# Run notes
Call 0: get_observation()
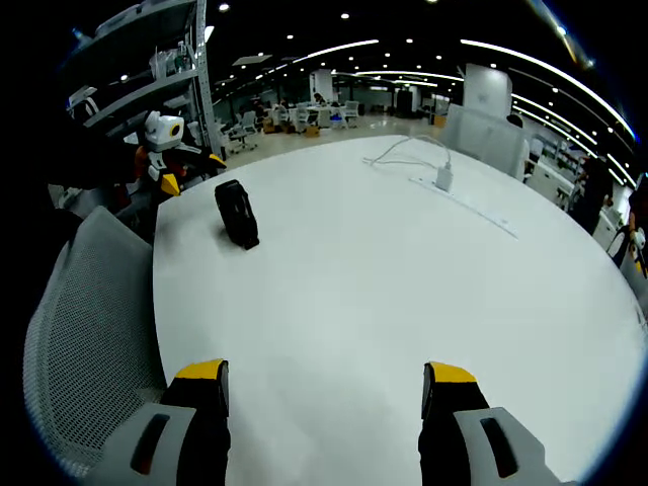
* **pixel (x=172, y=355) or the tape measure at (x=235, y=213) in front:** Pixel (x=172, y=355).
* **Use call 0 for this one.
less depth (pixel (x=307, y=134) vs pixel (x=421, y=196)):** Pixel (x=421, y=196).
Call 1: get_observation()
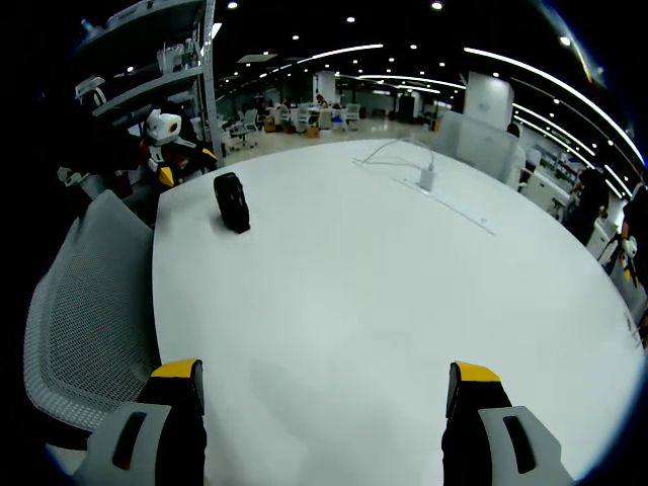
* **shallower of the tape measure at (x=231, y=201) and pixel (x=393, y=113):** The tape measure at (x=231, y=201).
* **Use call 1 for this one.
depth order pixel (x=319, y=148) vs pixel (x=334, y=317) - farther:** Pixel (x=319, y=148).
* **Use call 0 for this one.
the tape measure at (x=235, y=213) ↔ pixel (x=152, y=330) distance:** 21.6 cm.
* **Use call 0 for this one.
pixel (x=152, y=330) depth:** 21.8 cm.
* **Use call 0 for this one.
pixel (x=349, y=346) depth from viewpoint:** 18.5 cm.
